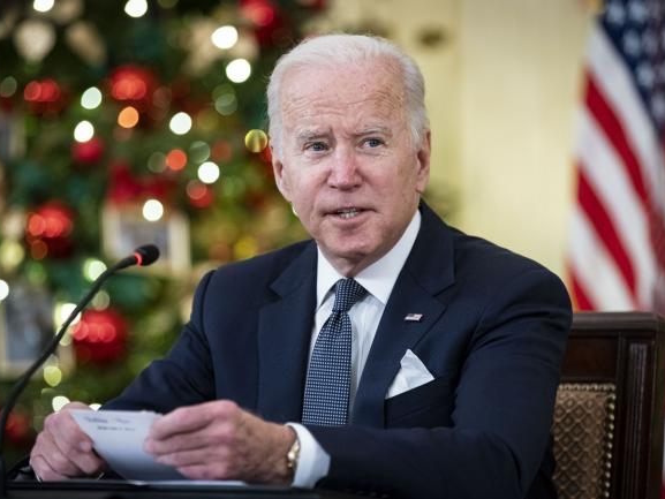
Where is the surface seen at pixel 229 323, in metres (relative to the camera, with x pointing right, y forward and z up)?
(-0.19, 4.82, -0.14)

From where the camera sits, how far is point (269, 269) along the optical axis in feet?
16.4

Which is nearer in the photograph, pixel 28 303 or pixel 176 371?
pixel 176 371

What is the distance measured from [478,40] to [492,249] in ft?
23.7

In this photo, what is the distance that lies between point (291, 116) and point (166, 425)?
1.40 metres

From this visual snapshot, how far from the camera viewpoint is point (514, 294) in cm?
425

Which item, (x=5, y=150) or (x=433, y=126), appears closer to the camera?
(x=5, y=150)

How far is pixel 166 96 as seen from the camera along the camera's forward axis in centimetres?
1004

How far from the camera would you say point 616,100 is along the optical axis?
29.2ft

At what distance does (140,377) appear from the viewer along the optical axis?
194 inches

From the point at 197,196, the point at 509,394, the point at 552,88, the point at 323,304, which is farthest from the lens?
the point at 552,88

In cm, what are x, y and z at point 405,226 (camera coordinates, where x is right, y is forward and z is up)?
(13, 463, 4)

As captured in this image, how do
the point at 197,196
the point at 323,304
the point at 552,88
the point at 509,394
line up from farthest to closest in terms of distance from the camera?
1. the point at 552,88
2. the point at 197,196
3. the point at 323,304
4. the point at 509,394

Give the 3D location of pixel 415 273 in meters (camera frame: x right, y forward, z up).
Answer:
(0.15, 4.53, -0.04)

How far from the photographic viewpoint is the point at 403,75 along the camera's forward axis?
4.44m

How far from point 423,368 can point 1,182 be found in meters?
5.96

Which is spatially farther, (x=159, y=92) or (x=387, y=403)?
(x=159, y=92)

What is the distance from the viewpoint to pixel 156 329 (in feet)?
31.1

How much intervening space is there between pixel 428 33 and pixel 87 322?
131 inches

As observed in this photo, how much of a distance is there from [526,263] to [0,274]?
5.65 metres

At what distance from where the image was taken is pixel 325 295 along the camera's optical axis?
4.67 m

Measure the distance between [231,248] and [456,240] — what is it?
5103 millimetres

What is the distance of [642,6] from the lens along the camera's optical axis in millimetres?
8769
